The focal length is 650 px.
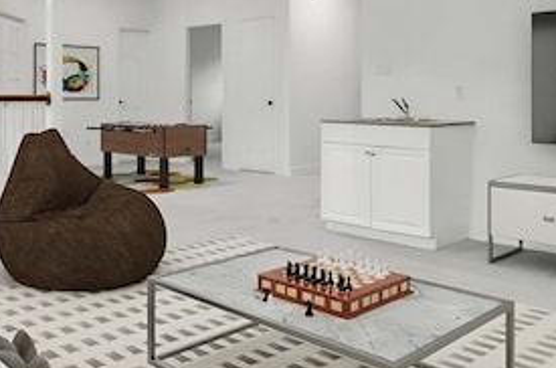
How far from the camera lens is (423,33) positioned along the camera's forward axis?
5.33 m

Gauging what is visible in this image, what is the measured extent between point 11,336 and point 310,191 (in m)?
4.83

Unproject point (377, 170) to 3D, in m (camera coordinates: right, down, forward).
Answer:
(0.72, -0.12, 5.09)

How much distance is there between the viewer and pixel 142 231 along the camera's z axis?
146 inches

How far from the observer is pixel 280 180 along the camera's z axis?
8173 mm

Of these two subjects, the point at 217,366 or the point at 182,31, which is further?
the point at 182,31

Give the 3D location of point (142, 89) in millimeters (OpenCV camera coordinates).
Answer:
(-2144, -1480, 9989)

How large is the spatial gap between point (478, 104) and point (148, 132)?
3.64m

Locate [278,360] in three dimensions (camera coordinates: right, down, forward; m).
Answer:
(-0.02, 0.73, 2.86)

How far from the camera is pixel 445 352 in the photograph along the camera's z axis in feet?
9.98

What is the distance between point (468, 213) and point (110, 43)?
20.3ft

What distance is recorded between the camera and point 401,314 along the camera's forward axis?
2397 millimetres

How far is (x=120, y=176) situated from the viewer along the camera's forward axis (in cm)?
838

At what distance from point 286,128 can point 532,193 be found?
4.51 m

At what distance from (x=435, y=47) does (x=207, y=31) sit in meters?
6.71

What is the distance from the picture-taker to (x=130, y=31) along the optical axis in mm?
9669

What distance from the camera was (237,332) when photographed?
3154 millimetres

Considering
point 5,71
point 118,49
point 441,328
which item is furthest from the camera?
point 118,49

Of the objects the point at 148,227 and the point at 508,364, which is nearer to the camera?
the point at 508,364

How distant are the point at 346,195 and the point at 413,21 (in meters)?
1.51

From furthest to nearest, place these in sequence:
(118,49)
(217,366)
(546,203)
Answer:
(118,49)
(546,203)
(217,366)

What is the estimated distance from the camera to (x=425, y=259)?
4629 mm

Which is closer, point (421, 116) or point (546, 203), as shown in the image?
point (546, 203)
